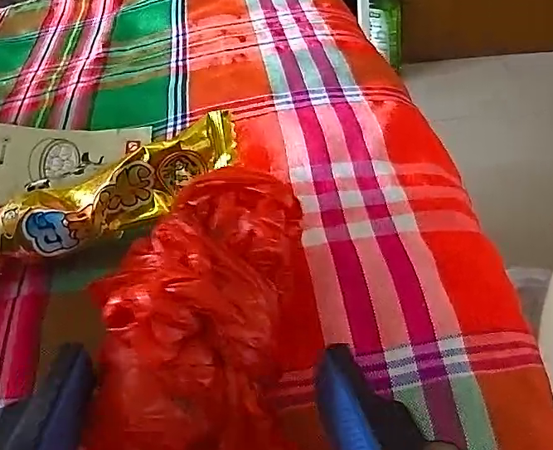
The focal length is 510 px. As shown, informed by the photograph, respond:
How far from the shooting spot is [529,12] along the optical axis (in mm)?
1127

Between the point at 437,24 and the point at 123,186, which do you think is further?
the point at 437,24

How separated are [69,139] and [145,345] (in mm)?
157

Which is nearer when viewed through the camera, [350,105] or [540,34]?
[350,105]

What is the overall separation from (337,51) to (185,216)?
0.580ft

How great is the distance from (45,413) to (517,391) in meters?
0.128

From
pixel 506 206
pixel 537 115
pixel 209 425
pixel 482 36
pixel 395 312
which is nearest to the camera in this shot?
pixel 209 425

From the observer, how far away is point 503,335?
5.91 inches

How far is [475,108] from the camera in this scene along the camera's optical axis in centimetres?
107.9

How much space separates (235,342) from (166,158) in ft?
0.241

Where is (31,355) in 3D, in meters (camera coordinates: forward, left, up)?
(0.156, 0.082, -0.045)

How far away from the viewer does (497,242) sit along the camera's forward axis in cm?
83.8

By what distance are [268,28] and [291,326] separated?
20.4cm

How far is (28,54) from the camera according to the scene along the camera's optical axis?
12.72 inches

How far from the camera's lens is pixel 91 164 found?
0.216 metres

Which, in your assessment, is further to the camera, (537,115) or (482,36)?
(482,36)

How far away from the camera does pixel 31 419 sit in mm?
82

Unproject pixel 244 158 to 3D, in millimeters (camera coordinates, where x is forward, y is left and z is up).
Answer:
(209, 13, 27)

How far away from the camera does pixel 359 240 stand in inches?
6.93

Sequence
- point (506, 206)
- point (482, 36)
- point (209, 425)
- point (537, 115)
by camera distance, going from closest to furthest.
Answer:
1. point (209, 425)
2. point (506, 206)
3. point (537, 115)
4. point (482, 36)

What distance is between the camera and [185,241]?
4.82 inches

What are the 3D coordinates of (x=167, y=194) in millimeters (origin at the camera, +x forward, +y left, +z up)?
(164, 35, 10)

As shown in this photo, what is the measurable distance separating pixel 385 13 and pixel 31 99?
0.935 m
